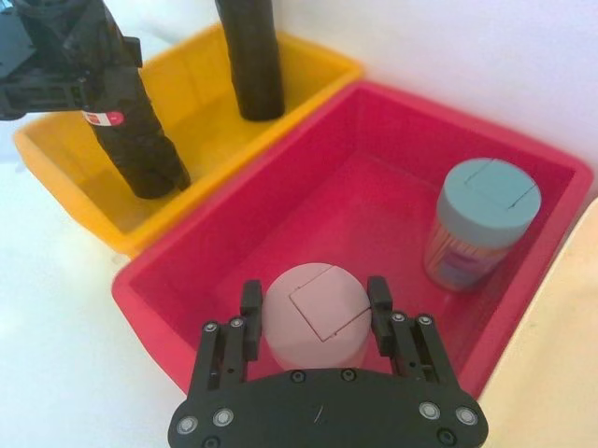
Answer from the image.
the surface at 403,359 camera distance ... 13.5 centimetres
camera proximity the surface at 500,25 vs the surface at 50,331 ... the surface at 500,25
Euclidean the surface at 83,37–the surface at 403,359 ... 22.5 centimetres
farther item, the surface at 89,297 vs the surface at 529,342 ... the surface at 89,297
